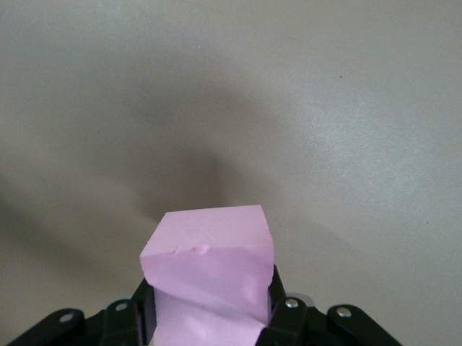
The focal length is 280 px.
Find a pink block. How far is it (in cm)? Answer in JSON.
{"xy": [207, 259], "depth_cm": 12.2}
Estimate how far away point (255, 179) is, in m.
0.253
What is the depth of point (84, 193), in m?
0.277
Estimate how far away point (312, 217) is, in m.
0.254
